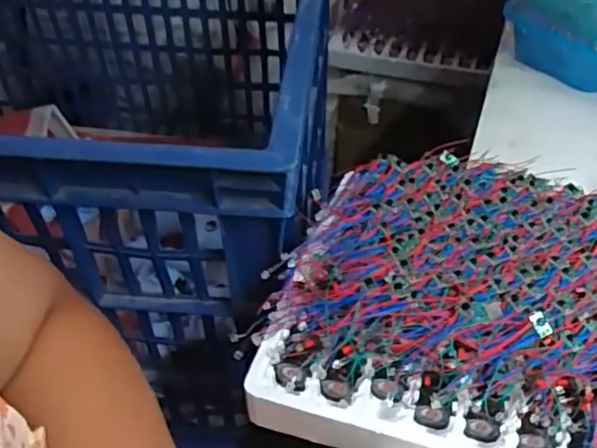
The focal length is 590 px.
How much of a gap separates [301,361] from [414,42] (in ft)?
2.78

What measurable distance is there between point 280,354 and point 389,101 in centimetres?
82.9

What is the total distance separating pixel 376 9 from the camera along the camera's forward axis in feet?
3.82

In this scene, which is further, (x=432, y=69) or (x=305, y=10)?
(x=432, y=69)

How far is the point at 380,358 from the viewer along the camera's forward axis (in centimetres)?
40.3

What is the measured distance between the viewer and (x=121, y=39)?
1.06 metres

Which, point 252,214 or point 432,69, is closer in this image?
point 252,214

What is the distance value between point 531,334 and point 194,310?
0.932 feet

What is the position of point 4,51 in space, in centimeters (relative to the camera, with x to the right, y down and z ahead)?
(-48.9, -29.0, 107.4)

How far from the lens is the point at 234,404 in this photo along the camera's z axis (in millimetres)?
664

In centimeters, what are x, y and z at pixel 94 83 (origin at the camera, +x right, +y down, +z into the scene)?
(-36.7, -25.7, 115.0)

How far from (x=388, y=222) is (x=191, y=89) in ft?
2.74

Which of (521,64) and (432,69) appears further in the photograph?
(432,69)

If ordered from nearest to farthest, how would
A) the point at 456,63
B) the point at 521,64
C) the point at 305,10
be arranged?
the point at 305,10 → the point at 521,64 → the point at 456,63

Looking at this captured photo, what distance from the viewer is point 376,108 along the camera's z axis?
3.848 feet

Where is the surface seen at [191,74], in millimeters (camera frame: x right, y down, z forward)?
(-202, -290, 1203)

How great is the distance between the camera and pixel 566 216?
473mm

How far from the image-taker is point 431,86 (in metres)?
1.10

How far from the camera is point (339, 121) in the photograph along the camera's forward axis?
4.049 feet

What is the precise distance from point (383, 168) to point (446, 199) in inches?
2.62

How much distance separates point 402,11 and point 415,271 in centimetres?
86.0

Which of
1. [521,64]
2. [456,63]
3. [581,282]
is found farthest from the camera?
[456,63]

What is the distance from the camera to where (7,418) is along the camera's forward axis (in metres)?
0.25
